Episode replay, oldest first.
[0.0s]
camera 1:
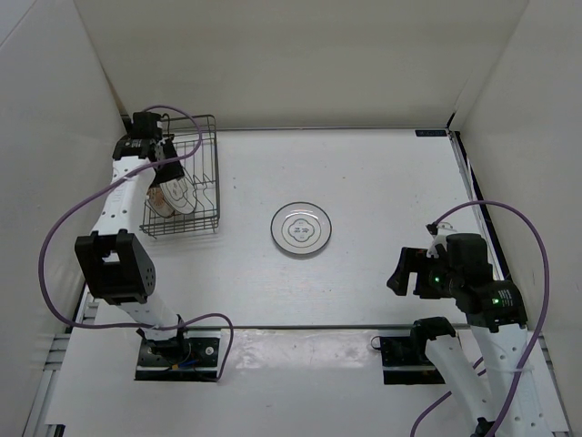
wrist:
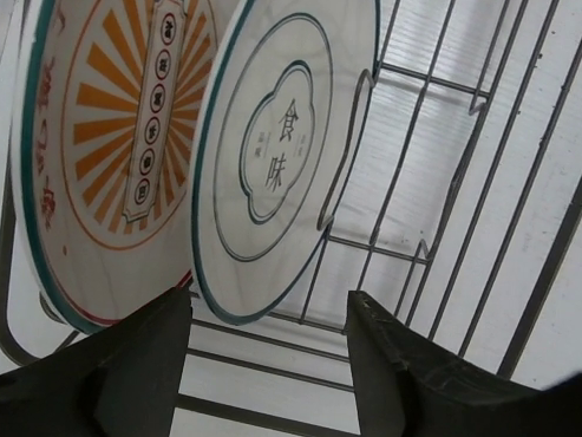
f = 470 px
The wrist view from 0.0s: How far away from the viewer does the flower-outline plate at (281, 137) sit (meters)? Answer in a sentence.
The flower-outline plate at (281, 137) has a depth from the camera of 0.220 meters.
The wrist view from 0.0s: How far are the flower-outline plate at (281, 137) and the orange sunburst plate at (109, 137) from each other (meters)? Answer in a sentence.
Measured in 3D, the distance from the flower-outline plate at (281, 137) to the orange sunburst plate at (109, 137) is 0.079 meters.
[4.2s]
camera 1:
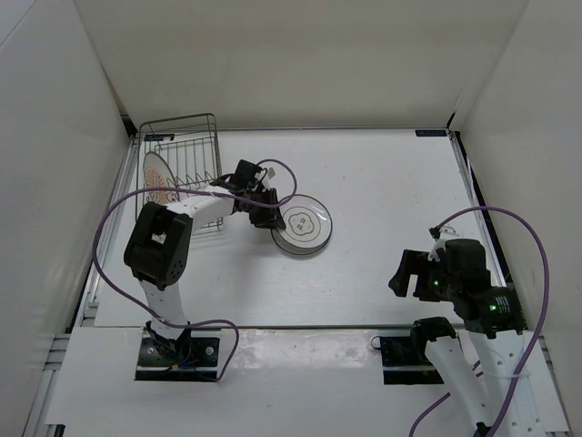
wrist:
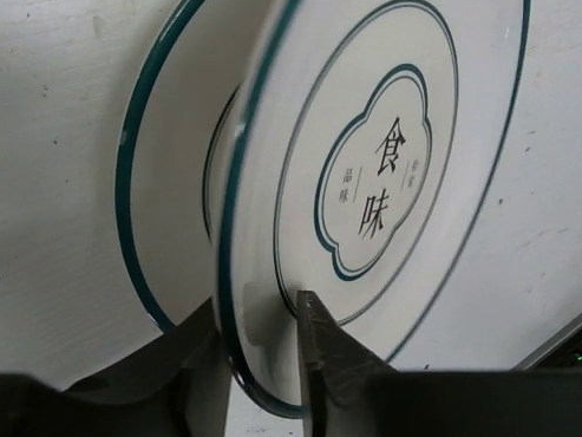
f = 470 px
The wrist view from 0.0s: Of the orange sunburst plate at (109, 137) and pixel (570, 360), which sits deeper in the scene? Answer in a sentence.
Of the orange sunburst plate at (109, 137) and pixel (570, 360), the one sitting further away is pixel (570, 360).
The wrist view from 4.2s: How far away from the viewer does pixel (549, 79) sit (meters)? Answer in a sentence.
The picture puts pixel (549, 79) at a depth of 0.266 meters.
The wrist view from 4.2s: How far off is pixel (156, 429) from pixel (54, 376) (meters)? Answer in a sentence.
As the crow flies, pixel (54, 376) to pixel (156, 429) is 0.126 meters.
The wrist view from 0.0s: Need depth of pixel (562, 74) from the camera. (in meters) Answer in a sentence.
Pixel (562, 74) lies at roughly 0.304 meters from the camera.
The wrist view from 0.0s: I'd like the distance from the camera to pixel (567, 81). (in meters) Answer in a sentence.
The distance between the lens and pixel (567, 81) is 0.305 meters.
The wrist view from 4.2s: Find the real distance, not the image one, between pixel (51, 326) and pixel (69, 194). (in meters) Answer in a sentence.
Pixel (51, 326) and pixel (69, 194) sit about 0.048 meters from each other.
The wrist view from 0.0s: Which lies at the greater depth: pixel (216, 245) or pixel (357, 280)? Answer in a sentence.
Comparing how far pixel (216, 245) and pixel (357, 280) are from the camera, the farther is pixel (357, 280).
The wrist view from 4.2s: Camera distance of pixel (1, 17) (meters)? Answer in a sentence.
The estimated depth of pixel (1, 17) from the camera is 0.116 meters.
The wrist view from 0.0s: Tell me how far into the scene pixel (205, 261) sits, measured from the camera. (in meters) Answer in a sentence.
The estimated depth of pixel (205, 261) from the camera is 0.170 meters.
